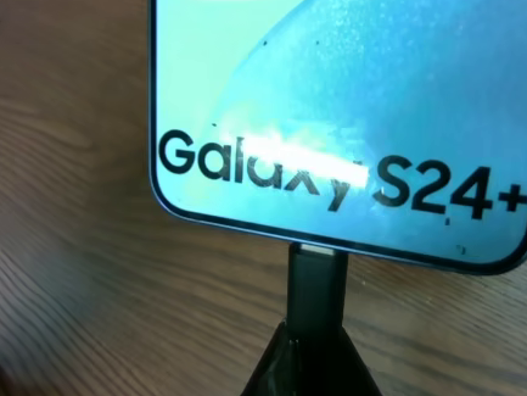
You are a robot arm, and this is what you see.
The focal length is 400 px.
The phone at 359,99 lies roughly 5.9 cm from the fingertips.
